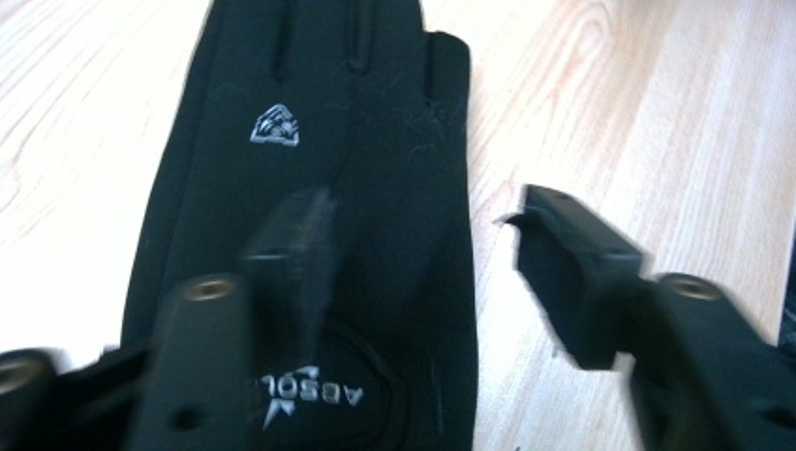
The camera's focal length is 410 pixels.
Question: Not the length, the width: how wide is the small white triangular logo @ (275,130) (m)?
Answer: about 0.015 meters

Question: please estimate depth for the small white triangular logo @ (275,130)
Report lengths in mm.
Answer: about 154 millimeters

